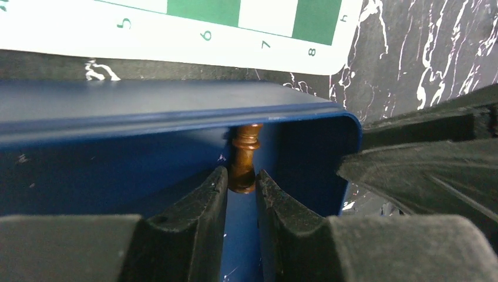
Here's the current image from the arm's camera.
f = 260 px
From the wrist camera view, is the board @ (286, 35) on the gripper's left side?

No.

Would moving the gripper 2.6 centimeters in its pointing direction leave it still before the board?

Yes.

